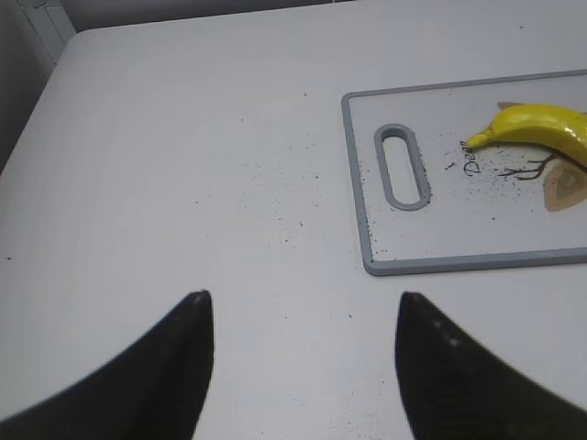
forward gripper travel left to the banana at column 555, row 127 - 304 mm.
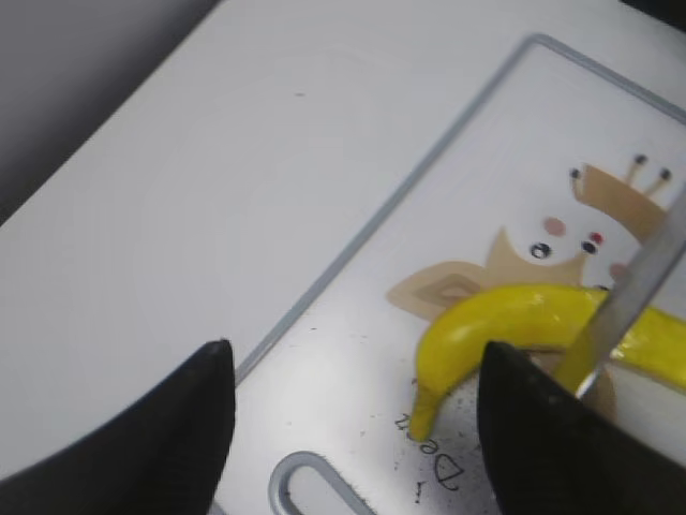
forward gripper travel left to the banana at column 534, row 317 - 143 mm.
